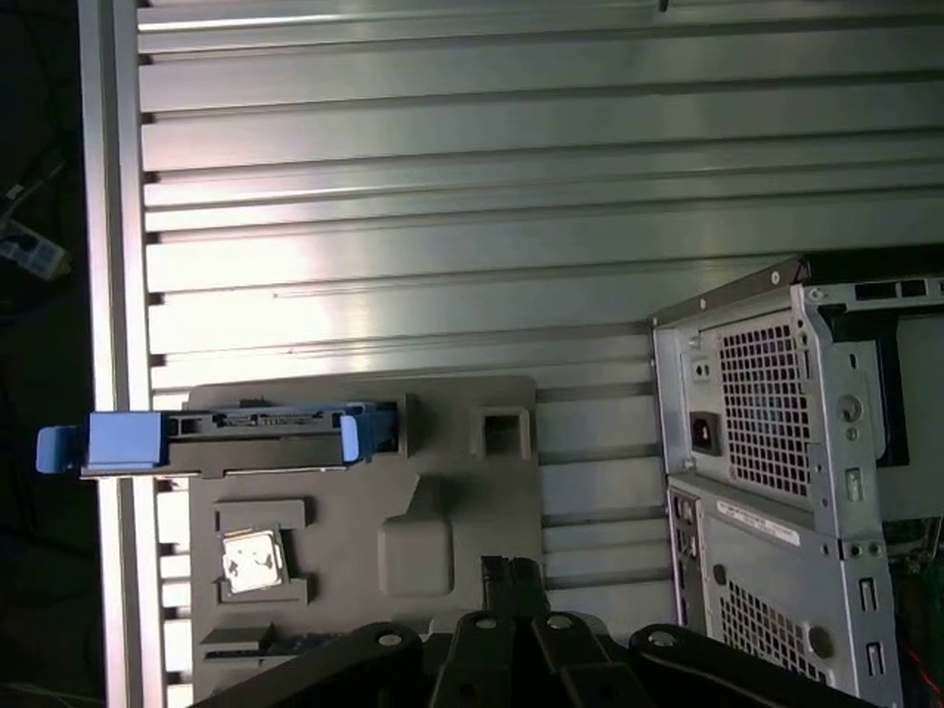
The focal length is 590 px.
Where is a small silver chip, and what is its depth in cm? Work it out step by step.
Location: (254, 561)
Endpoints: (222, 565), (282, 554)
Span in pixels = sqrt((282 - 222)^2 + (565 - 554)^2) = 61 px
True span ≈ 3.6 cm
Depth = focal length * true span / span in pixels = 590 * 3.6 / 61 = 34.8 cm
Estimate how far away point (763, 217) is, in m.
0.386
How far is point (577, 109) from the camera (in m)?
0.386
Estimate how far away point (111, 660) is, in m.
0.359
